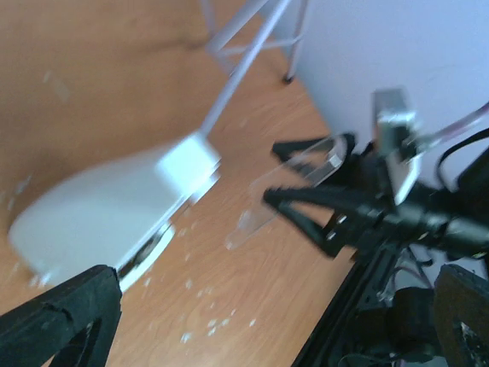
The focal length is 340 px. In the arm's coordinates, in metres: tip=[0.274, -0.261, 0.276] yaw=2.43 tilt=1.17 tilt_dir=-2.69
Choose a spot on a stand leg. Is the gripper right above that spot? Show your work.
Stand leg: at (262, 37)
Spot straight below the gripper: (38, 344)
Offset right in the picture: about 0.085 m
Offset up in the picture: about 0.301 m
Picture right, in the arm's axes = (cos(yaw), sin(yaw)) = (cos(2.43), sin(2.43)) = (-0.757, 0.653)
Picture up, in the arm's axes = (-sin(yaw), cos(yaw)) = (-0.653, -0.757)
Move = offset right * picture right + offset up * picture up = 0.085 * (-0.757, 0.653) + 0.301 * (-0.653, -0.757) = (-0.261, -0.172) m
Goal = tip + move = (0.274, -0.261) + (-0.261, -0.172) = (0.013, -0.433) m
Distance to move = sqrt((-0.261)^2 + (-0.172)^2) = 0.313 m
Lined up (within 0.02 m)? 0.313 >= 0.02, so no
